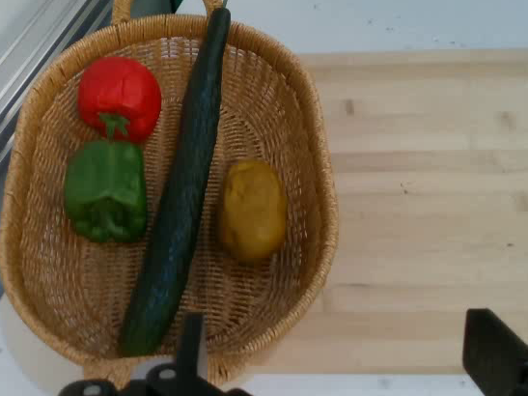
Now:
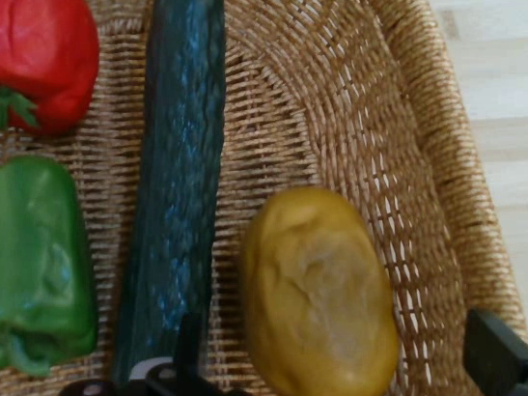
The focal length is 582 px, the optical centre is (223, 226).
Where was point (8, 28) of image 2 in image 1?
[121, 87]
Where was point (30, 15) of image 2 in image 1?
[132, 83]
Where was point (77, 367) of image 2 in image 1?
[134, 248]
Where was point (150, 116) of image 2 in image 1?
[181, 130]
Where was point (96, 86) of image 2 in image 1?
[158, 125]
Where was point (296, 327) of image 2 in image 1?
[237, 210]
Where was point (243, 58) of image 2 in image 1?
[235, 116]
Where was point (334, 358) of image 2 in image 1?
[252, 222]
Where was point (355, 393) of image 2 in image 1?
[261, 239]
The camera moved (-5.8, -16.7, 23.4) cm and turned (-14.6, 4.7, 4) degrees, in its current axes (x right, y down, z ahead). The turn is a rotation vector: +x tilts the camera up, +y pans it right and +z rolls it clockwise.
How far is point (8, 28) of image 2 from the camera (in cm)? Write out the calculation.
Match in image 1: (121, 87)
Lens distortion: small
Corrected for the turn = (121, 87) rotated by (14.6, -4.7, -4) degrees = (41, -78)
Parallax in y = -78 - 28 = -106 px
Pixels from centre = -78 - 226 = -304 px
Depth = (focal length * move down - pixels from centre * move ahead) / parallax = (582 * (-16.7) - (-304) * 23.4) / (-106) = (-9719.4 - (-7113.6)) / (-106) = -2605.8 / (-106) = 24.6 cm
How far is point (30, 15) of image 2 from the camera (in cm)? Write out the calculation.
Match in image 1: (132, 83)
Lens distortion: small
Corrected for the turn = (132, 83) rotated by (14.6, -4.7, -4) degrees = (53, -83)
Parallax in y = -83 - 15 = -98 px
Pixels from centre = -83 - 226 = -309 px
Depth = (focal length * move down - pixels from centre * move ahead) / parallax = (582 * (-16.7) - (-309) * 23.4) / (-98) = (-9719.4 - (-7230.6)) / (-98) = -2488.8 / (-98) = 25.4 cm
